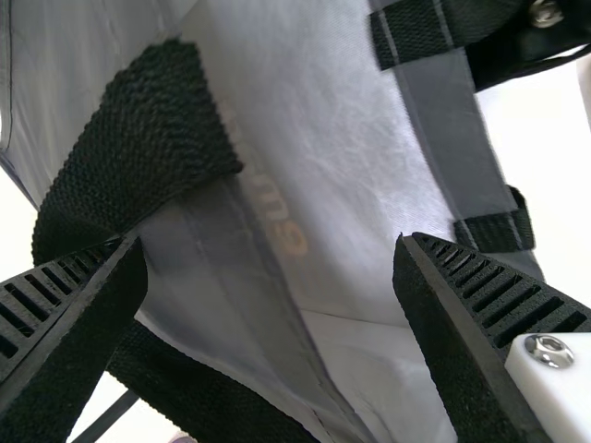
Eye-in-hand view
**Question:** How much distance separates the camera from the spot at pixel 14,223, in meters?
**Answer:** 0.367

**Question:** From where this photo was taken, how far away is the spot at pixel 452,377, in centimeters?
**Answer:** 7.5

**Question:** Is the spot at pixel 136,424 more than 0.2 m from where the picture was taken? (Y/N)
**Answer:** Y

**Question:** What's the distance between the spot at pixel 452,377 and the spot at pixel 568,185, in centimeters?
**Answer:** 34.2

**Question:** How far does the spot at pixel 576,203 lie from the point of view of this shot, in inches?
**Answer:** 13.2

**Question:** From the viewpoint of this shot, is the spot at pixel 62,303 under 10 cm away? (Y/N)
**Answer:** Y

